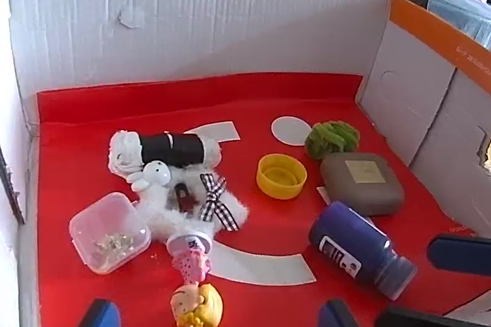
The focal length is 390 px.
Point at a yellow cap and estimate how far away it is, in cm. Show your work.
Pixel: (282, 177)
Opposite edges: (256, 168), (304, 184)
Apparent span = sqrt((304 - 256)^2 + (184 - 168)^2) = 51 px
Actual span ≈ 3.2 cm
Distance from the camera = focal length * actual span / apparent span = 390 * 3.2 / 51 = 24.5 cm
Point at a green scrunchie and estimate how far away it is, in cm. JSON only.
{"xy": [332, 139], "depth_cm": 24.3}
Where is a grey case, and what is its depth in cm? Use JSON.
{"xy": [363, 183], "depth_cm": 22.3}
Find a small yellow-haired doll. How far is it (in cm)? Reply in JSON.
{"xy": [195, 306], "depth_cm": 15.1}
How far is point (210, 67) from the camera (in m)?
0.264
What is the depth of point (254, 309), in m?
0.176
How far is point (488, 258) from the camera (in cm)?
15.0
